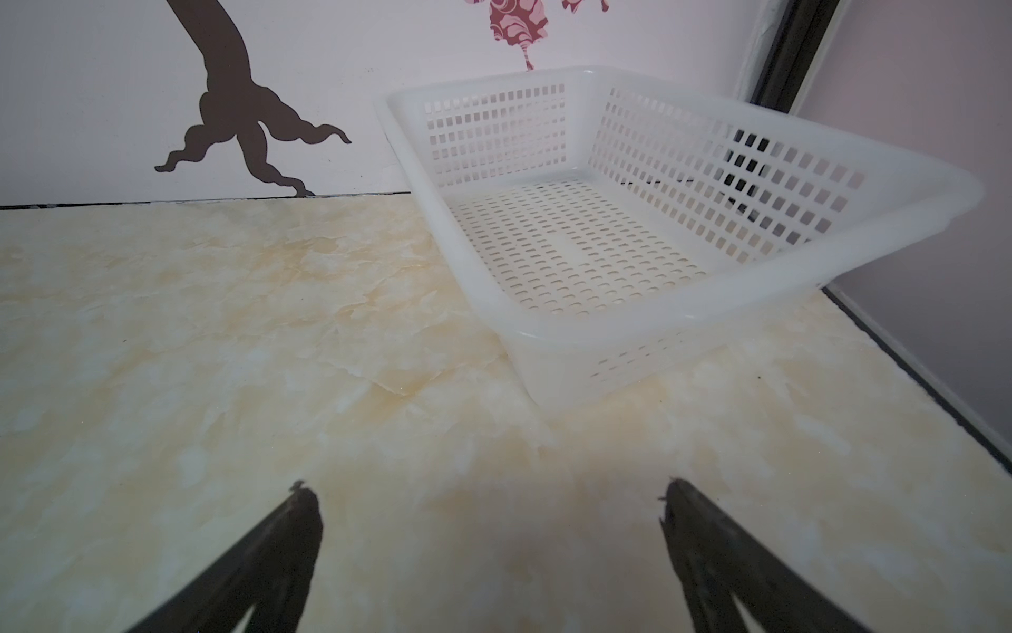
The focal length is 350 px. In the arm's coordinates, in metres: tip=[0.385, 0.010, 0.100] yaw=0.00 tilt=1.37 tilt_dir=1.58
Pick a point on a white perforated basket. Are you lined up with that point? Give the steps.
White perforated basket: pixel (641, 214)
Going straight down, the gripper lands at: (505, 612)
Gap right in the image ≈ 0.146 m
Gap up in the image ≈ 0.300 m
Image right, in the arm's axes = (cos(yaw), sin(yaw)) = (cos(0.00), sin(0.00)) = (1.000, 0.000)
Image up, in the arm's axes = (-sin(yaw), cos(yaw)) = (0.000, 1.000)
Move = gap right · image right + gap up · image up = 0.146 · (1.000, 0.000) + 0.300 · (0.000, 1.000) = (0.146, 0.300) m
Target = tip + move = (0.385, 0.010) + (0.146, 0.300) = (0.531, 0.310) m
Length of the move = √(0.146² + 0.300²) = 0.334 m
Lined up (within 0.02 m)? 0.334 ≥ 0.02, so no
